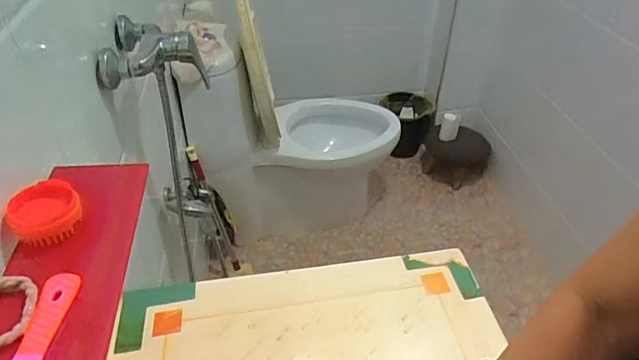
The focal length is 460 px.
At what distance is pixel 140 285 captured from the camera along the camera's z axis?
122.4 cm

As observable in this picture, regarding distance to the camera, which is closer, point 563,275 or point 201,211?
point 201,211

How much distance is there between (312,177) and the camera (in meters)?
1.667

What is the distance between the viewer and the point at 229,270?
1696 millimetres

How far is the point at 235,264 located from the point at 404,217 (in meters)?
0.762

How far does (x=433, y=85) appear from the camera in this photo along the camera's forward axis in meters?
2.083

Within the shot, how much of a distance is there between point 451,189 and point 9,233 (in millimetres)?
1771

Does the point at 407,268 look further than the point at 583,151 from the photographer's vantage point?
No

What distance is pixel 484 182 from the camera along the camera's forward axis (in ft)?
6.449

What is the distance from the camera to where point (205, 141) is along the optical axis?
1.401m

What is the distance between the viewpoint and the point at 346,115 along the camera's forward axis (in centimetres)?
173.8

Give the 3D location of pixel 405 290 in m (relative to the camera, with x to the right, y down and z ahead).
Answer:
(0.125, 0.160, 0.678)

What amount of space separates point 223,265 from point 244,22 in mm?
850

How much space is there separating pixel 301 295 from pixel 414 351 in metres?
0.170

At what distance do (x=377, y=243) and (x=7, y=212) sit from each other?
1415mm

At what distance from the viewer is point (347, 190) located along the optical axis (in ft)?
5.933

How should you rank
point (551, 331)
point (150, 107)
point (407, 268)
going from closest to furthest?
point (551, 331), point (407, 268), point (150, 107)

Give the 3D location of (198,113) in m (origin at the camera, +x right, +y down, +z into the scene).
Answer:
(-0.345, -0.190, 1.338)

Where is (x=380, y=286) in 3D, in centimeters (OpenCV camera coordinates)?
(8.9, 15.4, 68.2)

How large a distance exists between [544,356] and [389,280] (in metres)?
0.312

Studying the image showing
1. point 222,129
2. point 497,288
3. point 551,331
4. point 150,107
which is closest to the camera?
point 551,331

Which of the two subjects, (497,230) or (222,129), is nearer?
(222,129)

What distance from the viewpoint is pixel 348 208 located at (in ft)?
6.021
